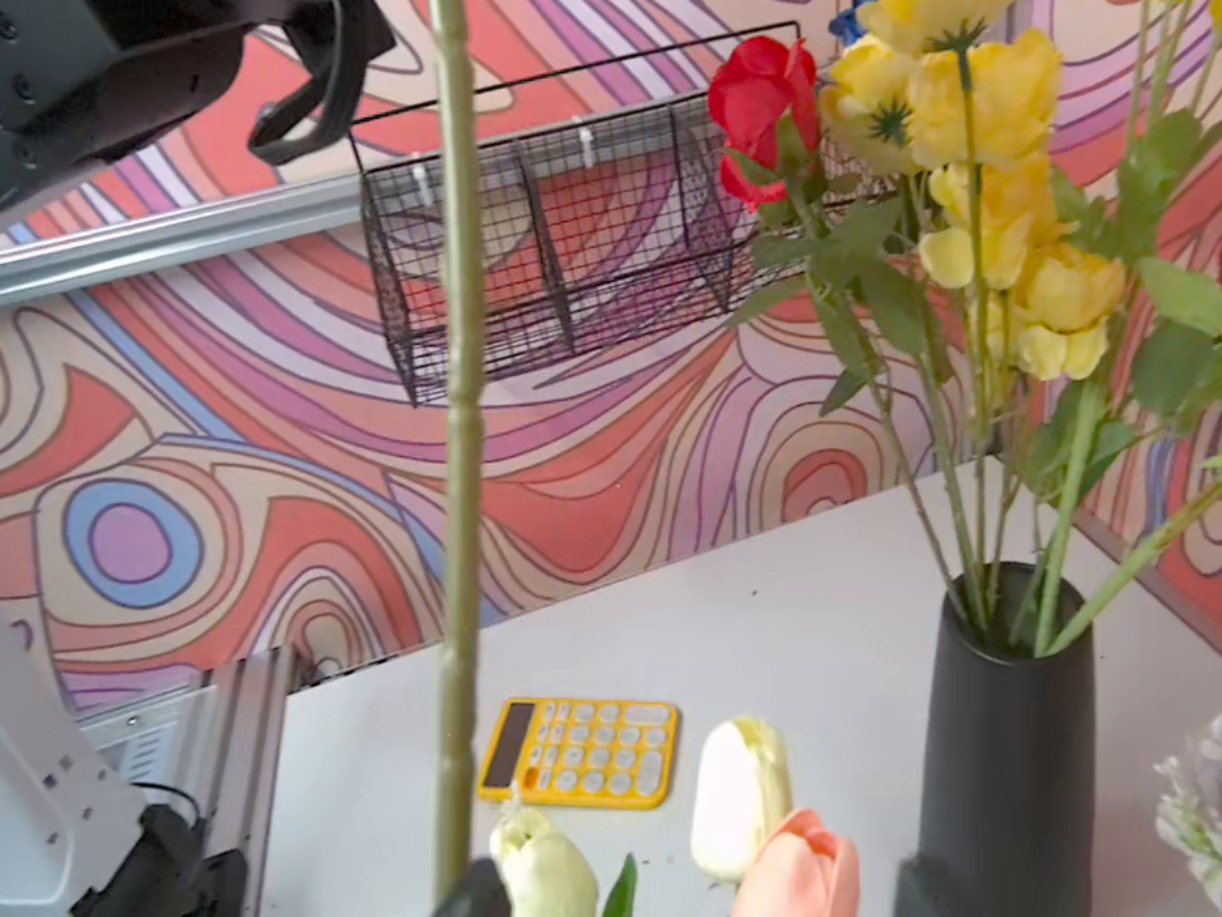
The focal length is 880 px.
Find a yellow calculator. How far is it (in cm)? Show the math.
Location: (571, 753)
Opposite edges: (576, 805), (581, 699)
Apparent size = √((581 - 576)² + (805 - 699)²) = 106 px
Physical size ≈ 7.8 cm
Distance = focal length × physical size / apparent size = 880 × 7.8 / 106 = 64.8 cm
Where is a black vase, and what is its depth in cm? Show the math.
Location: (1015, 709)
Opposite edges: (923, 782), (1094, 790)
Apparent size = √((1094 - 923)² + (790 - 782)²) = 171 px
Physical size ≈ 8.6 cm
Distance = focal length × physical size / apparent size = 880 × 8.6 / 171 = 44.3 cm
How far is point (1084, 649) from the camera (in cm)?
41.9
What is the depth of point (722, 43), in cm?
71.6
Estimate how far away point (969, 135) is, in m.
0.31
